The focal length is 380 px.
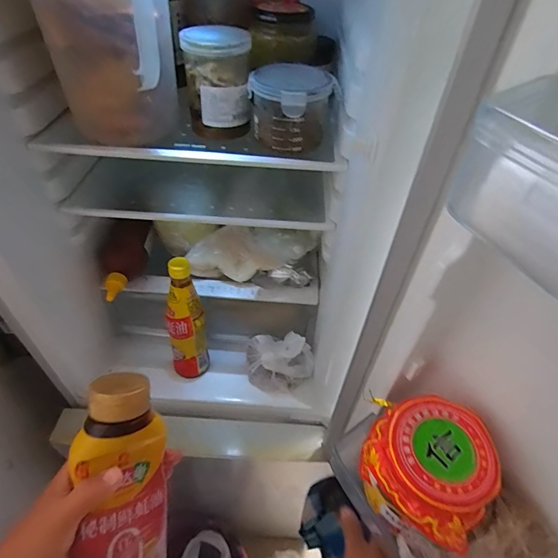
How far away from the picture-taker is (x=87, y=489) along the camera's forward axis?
0.32 m

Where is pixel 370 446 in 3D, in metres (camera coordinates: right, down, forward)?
(0.078, 0.142, 0.319)

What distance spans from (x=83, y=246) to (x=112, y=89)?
0.27 metres

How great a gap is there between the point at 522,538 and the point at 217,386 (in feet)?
1.77

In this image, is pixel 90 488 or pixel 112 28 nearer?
pixel 90 488

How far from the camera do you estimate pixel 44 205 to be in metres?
0.54

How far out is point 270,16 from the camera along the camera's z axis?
48.3 cm

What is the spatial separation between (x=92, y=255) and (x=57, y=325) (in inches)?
6.26

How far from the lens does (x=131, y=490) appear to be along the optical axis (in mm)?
348

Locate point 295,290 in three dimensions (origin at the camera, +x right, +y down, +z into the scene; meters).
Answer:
(0.031, 0.021, 0.695)

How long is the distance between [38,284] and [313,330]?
485 millimetres

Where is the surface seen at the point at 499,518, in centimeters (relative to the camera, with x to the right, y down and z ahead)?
(17.1, 18.7, 29.3)

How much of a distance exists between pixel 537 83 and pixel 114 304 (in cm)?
71.8

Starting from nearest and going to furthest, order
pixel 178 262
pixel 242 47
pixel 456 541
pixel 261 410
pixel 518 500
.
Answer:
1. pixel 456 541
2. pixel 518 500
3. pixel 242 47
4. pixel 178 262
5. pixel 261 410

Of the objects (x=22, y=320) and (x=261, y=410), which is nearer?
(x=22, y=320)

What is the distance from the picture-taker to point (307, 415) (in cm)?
70.9

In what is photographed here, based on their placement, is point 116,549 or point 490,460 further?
point 116,549

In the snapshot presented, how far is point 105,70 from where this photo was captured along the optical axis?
436 millimetres

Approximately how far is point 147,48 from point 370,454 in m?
0.46

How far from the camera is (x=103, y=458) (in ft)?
1.08

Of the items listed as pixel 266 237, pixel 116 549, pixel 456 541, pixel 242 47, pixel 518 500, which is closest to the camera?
pixel 456 541

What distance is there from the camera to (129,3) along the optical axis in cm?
37.7

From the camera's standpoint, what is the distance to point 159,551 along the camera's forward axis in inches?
14.98
